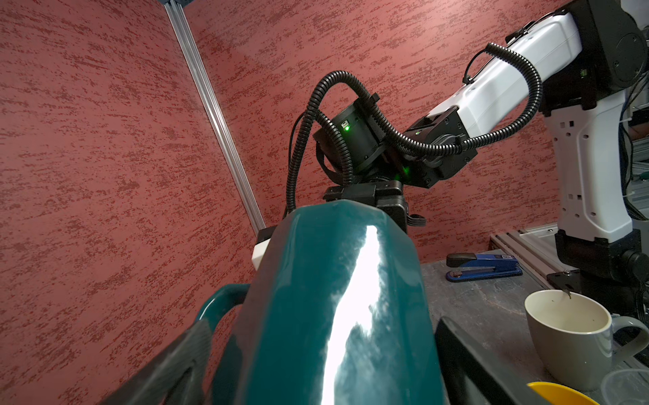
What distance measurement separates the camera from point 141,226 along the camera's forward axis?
1.497 ft

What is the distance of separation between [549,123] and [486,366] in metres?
0.450

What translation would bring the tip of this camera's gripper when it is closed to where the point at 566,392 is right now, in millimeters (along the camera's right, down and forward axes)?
(258, 139, 144)

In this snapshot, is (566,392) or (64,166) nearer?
(566,392)

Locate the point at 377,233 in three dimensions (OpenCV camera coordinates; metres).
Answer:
(0.023, 0.013, 0.094)

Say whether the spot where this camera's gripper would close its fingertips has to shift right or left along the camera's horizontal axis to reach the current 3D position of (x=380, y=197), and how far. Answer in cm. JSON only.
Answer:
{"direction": "right", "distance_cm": 4.4}

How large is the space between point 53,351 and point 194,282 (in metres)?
0.242

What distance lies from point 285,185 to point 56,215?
0.533m

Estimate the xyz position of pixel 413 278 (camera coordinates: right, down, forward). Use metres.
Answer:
(0.036, 0.029, 0.091)

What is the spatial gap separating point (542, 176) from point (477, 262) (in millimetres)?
319

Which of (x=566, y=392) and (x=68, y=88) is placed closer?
(x=566, y=392)

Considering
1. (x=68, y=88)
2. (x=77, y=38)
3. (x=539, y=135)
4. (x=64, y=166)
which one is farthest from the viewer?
(x=539, y=135)

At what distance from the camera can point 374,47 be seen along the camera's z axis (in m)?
0.632

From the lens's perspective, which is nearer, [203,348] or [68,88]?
[203,348]

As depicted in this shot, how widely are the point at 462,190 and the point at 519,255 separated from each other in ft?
0.684

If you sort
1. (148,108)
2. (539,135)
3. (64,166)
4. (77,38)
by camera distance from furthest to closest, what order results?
(539,135)
(148,108)
(77,38)
(64,166)

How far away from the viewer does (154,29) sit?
0.622 meters

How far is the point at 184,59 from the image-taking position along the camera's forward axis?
710 mm

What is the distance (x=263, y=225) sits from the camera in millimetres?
843

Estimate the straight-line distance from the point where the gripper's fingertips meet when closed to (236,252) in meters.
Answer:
0.679

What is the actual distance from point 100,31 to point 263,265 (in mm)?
679

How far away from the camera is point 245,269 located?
2.399 ft

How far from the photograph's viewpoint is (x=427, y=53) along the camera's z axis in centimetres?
61.1

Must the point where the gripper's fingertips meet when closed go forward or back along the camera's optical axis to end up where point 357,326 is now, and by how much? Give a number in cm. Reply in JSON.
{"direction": "back", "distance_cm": 2.8}

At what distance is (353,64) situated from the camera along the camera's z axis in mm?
654

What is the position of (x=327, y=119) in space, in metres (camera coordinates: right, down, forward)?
(0.005, -0.074, 0.222)

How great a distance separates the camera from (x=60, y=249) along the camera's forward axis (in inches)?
13.37
